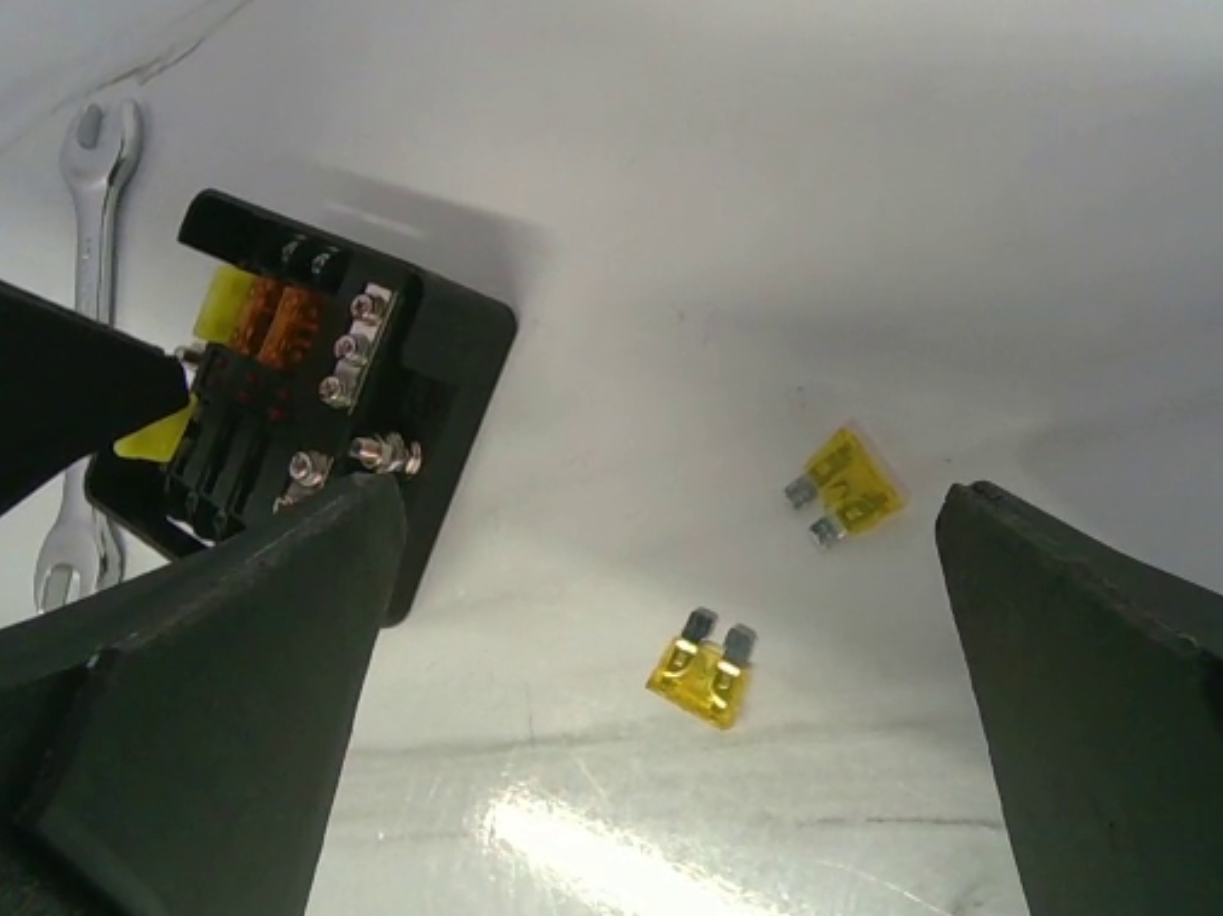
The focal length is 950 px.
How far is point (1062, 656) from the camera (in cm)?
10.5
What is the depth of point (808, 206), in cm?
20.0
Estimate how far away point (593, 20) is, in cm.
23.5
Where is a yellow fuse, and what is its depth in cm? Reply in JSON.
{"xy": [699, 675], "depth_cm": 19.0}
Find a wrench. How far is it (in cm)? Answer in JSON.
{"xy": [97, 160], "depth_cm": 30.9}
